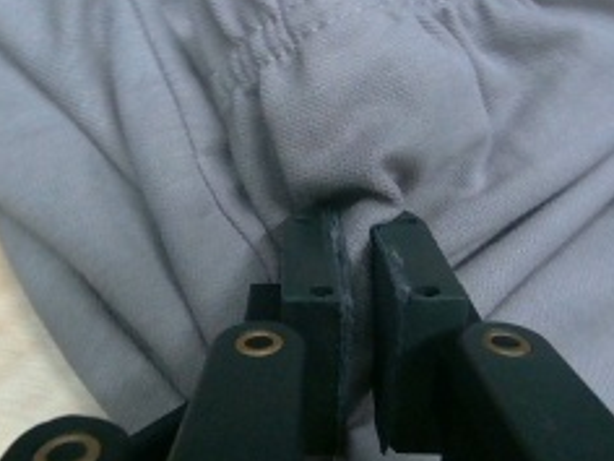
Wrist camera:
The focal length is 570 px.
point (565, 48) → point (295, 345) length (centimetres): 9.3
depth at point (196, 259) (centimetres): 9.3
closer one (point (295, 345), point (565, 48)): point (295, 345)
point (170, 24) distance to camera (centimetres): 11.3
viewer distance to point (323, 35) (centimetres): 9.9
